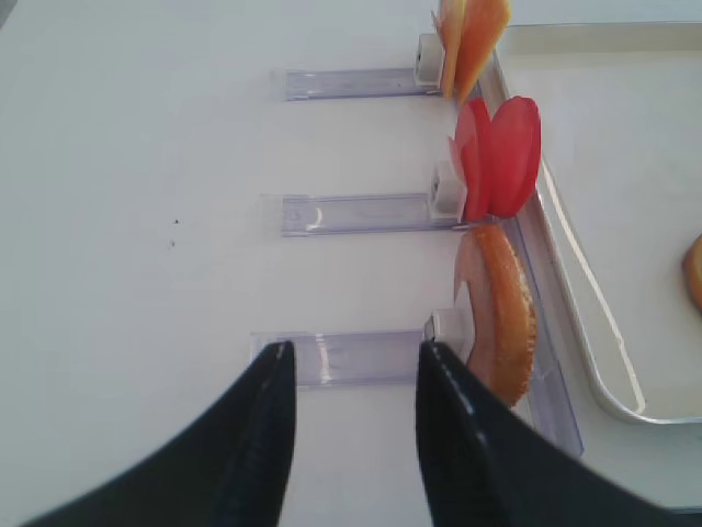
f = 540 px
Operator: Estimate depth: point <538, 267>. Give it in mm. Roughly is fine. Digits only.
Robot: 369
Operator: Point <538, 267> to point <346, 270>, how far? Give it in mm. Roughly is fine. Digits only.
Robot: 133
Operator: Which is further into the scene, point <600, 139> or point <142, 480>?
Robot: point <600, 139>
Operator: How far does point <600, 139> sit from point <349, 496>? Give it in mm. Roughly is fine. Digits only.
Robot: 334
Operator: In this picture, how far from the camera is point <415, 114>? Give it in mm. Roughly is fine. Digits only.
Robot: 477
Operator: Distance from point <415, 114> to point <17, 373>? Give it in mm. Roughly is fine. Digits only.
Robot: 361
